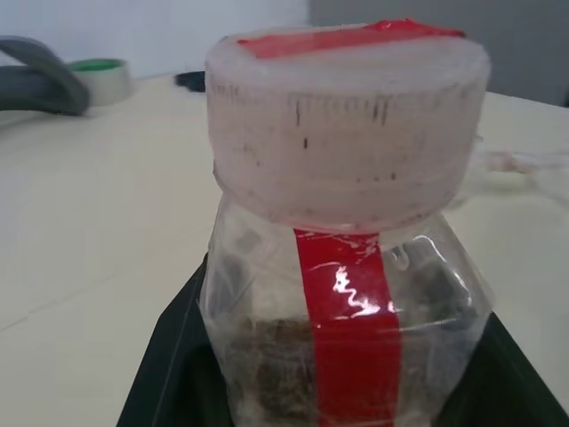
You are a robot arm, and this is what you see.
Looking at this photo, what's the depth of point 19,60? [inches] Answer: Approximately 15.5 inches.
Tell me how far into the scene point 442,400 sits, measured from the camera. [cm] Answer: Looks like 6.4 centimetres.
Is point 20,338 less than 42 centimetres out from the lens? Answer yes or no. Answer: yes
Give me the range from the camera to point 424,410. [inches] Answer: Roughly 2.5 inches from the viewpoint.
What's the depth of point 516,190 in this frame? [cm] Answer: About 30.8 centimetres.
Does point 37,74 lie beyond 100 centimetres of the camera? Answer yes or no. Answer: no
